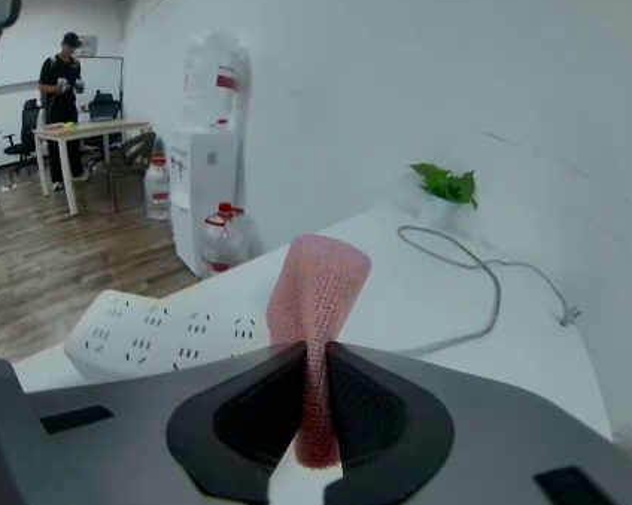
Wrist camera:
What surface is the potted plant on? A white tabletop
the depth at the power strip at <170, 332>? ~17.8 centimetres.
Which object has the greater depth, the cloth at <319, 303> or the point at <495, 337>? The point at <495, 337>.
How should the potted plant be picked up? Grip it gently by the pot and keep it upright, without pulling on the leaves.
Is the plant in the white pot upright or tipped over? The plant is standing upright.
